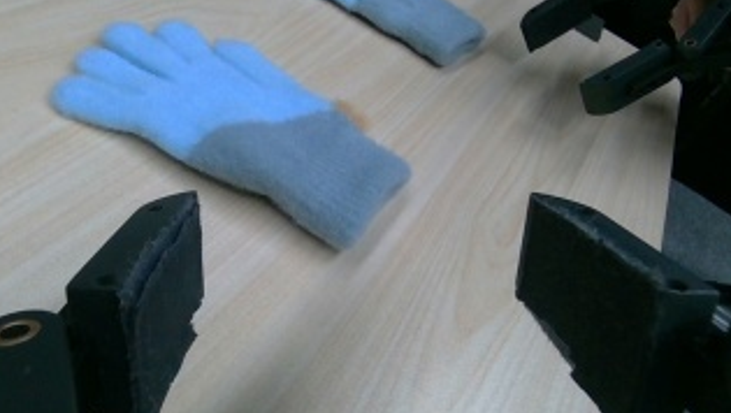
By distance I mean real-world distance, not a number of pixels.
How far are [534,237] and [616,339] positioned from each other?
2.5 centimetres

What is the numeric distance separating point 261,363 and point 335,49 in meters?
0.17

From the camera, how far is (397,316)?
0.17 meters

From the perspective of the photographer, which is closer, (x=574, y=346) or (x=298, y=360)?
(x=574, y=346)

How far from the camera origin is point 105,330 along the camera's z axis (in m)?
0.06

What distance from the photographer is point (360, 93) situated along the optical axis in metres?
0.25

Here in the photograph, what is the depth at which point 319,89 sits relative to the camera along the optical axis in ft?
0.78

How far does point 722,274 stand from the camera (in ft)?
4.83

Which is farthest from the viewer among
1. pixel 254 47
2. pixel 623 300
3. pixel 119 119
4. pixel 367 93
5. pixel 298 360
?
pixel 367 93

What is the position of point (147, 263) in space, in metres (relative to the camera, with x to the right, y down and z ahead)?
(-0.033, 0.009, 0.073)

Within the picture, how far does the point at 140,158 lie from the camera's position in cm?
17.4

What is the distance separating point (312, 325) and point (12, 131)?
0.12 m

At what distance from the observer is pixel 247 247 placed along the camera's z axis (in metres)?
0.17

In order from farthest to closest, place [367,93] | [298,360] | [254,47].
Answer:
[367,93] → [254,47] → [298,360]

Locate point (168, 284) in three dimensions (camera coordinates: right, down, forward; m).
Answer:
(-0.032, 0.013, 0.079)

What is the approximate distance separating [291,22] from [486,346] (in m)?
0.19

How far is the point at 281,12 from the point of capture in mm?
267

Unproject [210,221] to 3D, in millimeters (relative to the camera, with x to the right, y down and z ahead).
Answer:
(-54, 5, 169)

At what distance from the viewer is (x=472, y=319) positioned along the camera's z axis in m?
0.19

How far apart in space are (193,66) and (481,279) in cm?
14.4

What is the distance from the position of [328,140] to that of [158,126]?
6.3 cm

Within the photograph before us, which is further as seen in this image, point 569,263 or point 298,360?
point 298,360

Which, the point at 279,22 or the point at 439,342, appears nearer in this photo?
the point at 439,342
